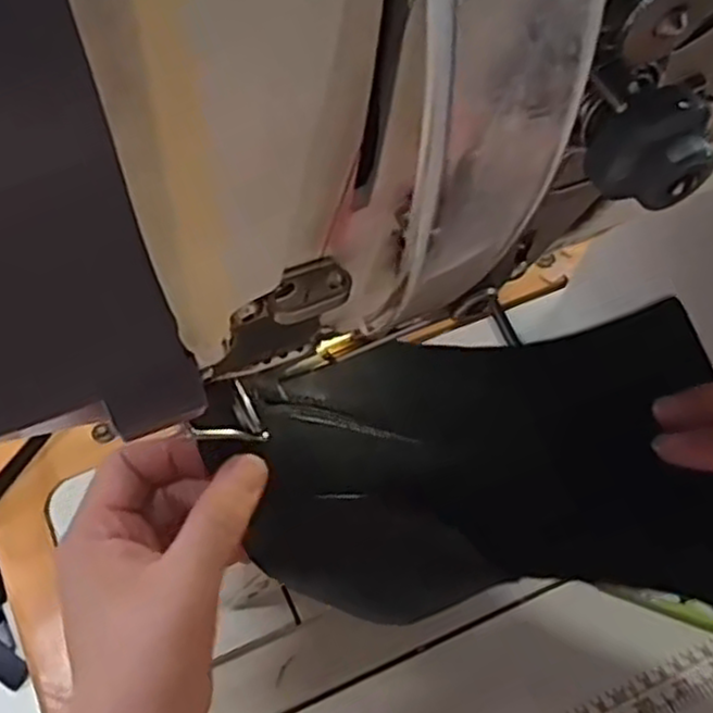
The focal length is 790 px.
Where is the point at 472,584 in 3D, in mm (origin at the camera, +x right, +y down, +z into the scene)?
(44, 89, 311)

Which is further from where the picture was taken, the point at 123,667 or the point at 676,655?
the point at 676,655

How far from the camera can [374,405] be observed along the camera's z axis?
32.4 cm

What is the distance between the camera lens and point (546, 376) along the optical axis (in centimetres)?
37.0

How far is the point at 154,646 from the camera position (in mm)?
264

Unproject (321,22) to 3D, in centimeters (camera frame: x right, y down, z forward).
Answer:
(-0.6, -5.3, 12.6)

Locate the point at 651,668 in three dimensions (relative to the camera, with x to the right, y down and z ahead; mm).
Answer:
(161, 173, 448)

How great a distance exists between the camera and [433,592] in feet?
1.050

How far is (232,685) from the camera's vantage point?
429 millimetres

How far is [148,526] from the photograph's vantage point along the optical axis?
12.14 inches

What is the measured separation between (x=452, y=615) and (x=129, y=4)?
40.8cm

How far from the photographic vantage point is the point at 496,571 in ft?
1.000

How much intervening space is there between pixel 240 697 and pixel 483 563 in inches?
7.71

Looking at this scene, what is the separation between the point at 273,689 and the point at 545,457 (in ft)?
0.669

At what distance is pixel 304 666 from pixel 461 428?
18.7cm

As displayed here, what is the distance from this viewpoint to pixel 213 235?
149mm

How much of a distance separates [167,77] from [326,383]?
0.210 m

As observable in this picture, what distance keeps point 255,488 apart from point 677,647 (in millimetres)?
290

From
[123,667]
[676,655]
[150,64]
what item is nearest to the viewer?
[150,64]

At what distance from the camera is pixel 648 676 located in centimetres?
44.4

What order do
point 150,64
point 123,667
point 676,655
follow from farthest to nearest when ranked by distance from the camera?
point 676,655
point 123,667
point 150,64

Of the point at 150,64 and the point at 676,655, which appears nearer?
the point at 150,64
